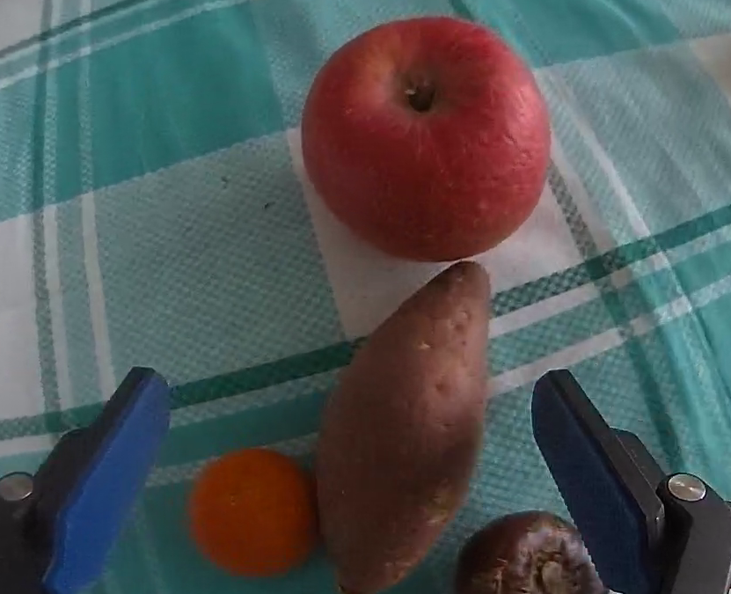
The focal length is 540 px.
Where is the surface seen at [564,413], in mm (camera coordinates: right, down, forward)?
(38, 23, 99)

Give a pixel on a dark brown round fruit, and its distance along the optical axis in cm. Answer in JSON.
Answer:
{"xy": [528, 589], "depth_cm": 11.4}

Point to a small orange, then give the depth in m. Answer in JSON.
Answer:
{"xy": [252, 511], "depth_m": 0.122}

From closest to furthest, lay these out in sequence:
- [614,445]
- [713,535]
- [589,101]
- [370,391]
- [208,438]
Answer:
[713,535]
[614,445]
[370,391]
[208,438]
[589,101]

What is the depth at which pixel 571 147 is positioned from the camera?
0.174 metres

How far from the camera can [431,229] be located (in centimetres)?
12.7

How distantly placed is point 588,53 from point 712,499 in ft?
0.580

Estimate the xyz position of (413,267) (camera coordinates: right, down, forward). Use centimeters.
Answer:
(1.5, -0.9, 16.4)

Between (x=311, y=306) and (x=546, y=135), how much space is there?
82 mm

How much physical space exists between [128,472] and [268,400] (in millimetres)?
65

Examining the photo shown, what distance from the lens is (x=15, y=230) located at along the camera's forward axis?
6.72 inches

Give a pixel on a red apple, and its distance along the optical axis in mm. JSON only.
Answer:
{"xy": [426, 135], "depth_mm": 117}

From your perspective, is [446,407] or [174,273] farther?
[174,273]

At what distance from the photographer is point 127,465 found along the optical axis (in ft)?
0.296

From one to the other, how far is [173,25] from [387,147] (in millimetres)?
138

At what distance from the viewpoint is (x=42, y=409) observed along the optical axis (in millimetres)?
153

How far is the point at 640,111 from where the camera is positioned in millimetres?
178

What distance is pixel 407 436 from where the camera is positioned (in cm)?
10.4

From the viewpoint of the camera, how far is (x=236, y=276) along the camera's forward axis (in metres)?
0.164

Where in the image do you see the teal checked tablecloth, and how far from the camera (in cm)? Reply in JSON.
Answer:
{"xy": [664, 140], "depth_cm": 17.4}

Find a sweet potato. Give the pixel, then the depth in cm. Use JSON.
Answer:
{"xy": [409, 439], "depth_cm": 10.4}

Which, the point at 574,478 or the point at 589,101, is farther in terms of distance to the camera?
the point at 589,101
